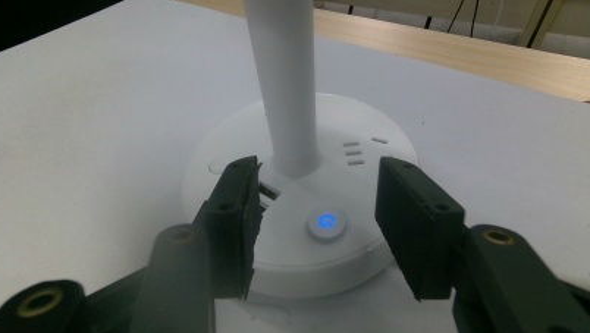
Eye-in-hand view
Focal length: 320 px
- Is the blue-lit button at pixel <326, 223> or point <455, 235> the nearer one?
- point <455, 235>
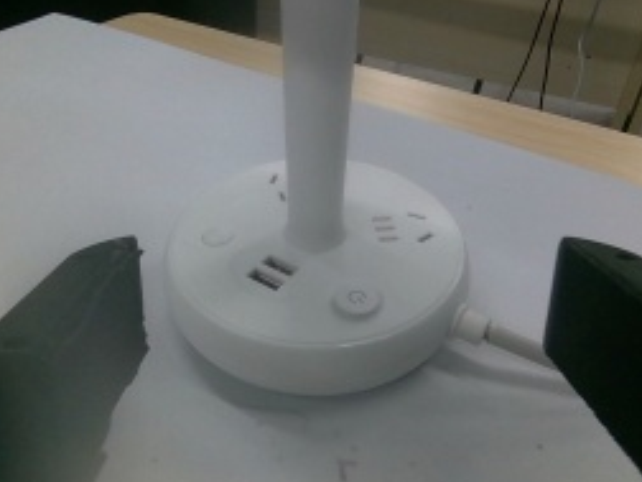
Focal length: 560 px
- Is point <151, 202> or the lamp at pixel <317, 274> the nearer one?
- the lamp at pixel <317, 274>
